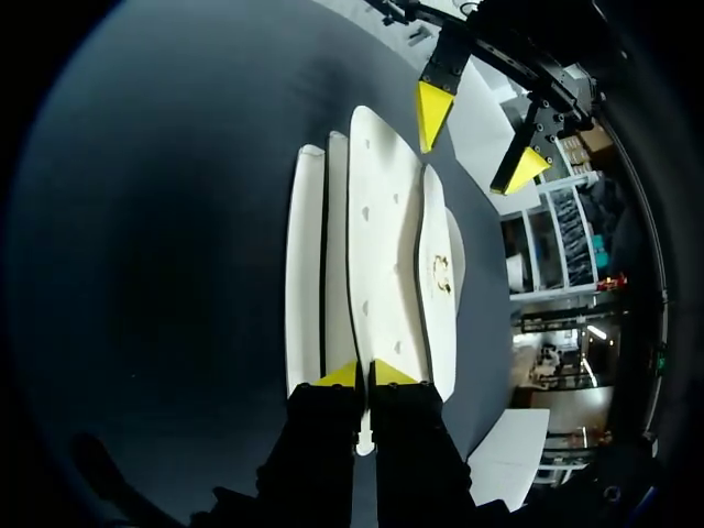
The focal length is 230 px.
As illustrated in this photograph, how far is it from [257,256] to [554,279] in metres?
2.733

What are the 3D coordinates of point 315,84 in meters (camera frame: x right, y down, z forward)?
(-0.051, -0.196, 0.179)

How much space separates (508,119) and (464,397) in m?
3.078

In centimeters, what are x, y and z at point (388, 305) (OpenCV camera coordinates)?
(1.4, 1.8, 13.1)

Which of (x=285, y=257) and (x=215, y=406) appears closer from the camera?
(x=215, y=406)

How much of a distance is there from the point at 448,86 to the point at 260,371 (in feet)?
0.649

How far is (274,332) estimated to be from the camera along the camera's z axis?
12.9 cm

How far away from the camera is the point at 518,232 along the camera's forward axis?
2.459m

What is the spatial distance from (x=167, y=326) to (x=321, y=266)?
0.337ft

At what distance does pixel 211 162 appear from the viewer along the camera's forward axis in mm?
110

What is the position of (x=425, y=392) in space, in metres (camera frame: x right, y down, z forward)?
(0.023, 0.046, 0.079)

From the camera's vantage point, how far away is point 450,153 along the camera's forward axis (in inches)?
15.68

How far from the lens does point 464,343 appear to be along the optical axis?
0.309 metres

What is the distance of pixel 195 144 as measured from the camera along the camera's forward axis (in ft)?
0.333

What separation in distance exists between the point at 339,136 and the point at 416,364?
191 millimetres

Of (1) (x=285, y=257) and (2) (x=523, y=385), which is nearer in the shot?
(1) (x=285, y=257)

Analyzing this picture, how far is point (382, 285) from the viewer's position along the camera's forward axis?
13.0 centimetres

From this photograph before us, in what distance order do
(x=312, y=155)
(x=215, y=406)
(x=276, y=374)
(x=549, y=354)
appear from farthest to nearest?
1. (x=549, y=354)
2. (x=312, y=155)
3. (x=276, y=374)
4. (x=215, y=406)

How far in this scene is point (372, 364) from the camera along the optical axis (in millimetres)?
110

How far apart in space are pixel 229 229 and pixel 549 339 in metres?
4.237

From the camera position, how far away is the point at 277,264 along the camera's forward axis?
5.41 inches

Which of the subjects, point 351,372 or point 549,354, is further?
point 549,354

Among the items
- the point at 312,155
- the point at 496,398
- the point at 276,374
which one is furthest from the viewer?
the point at 496,398
